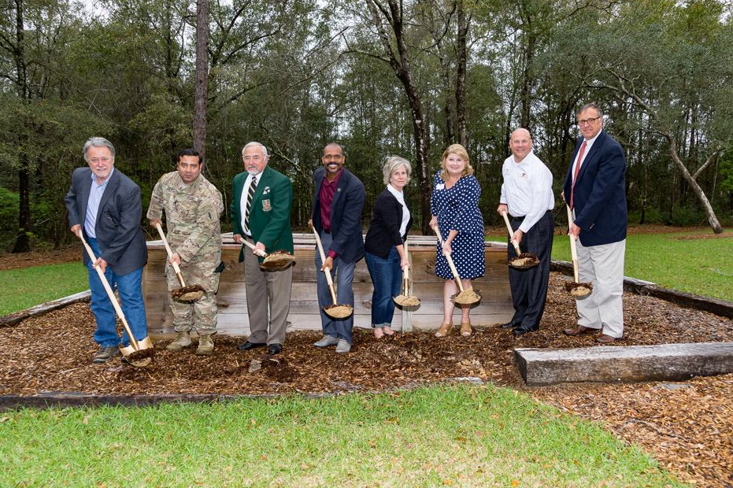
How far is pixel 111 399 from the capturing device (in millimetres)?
3289

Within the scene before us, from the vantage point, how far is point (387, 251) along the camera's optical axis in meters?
4.45

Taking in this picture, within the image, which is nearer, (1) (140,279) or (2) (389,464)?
(2) (389,464)

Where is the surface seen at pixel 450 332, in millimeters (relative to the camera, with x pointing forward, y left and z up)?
(4692, -884, -931)

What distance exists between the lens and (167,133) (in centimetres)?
1601

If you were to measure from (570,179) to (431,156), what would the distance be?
21665mm

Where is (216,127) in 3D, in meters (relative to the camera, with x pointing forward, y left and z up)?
(21.63, 7.24, 5.61)

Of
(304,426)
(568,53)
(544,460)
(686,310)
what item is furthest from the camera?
(568,53)

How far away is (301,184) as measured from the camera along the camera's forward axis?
25.9 meters

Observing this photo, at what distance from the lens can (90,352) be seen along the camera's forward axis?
4.49m

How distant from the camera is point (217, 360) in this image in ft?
13.7

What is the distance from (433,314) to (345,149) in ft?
70.5

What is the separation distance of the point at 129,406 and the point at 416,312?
290 cm

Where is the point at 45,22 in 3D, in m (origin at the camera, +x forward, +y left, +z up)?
(16.61, 11.92, 8.22)

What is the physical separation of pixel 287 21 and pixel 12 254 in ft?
43.2

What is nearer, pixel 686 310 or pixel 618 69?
pixel 686 310

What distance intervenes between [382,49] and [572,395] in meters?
16.4

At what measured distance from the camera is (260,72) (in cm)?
1456

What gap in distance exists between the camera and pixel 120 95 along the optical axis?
18.4m

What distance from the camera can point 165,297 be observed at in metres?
4.92

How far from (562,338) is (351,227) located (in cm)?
234

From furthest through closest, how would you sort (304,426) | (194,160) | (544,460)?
(194,160)
(304,426)
(544,460)
